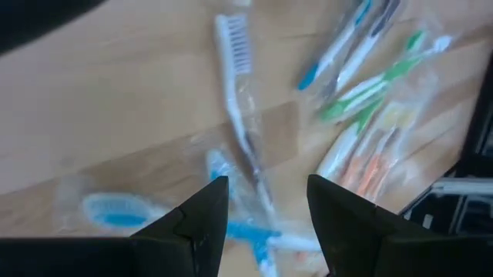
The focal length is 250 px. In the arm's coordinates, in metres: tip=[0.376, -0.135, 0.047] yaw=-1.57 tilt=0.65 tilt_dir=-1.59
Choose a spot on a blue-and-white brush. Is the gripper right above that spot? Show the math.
Blue-and-white brush: pixel (240, 134)
Where the gripper would land: (209, 146)
Error right in the picture ≈ 0.022 m
Error up in the picture ≈ 0.004 m
Picture right, in the arm's axes = (cos(yaw), sin(yaw)) = (cos(-1.57), sin(-1.57)) = (0.001, -1.000)
Picture up, in the arm's axes = (-sin(yaw), cos(yaw)) = (1.000, 0.001)
Move = error right · picture right + error up · picture up = 0.022 · (0.001, -1.000) + 0.004 · (1.000, 0.001) = (0.004, -0.022) m
Target = tip + move = (0.376, -0.135) + (0.004, -0.022) = (0.380, -0.157) m
Distance to move = √(0.004² + (-0.022)²) = 0.022 m
Lined up (within 0.02 m)? 0.022 ≥ 0.02, so no
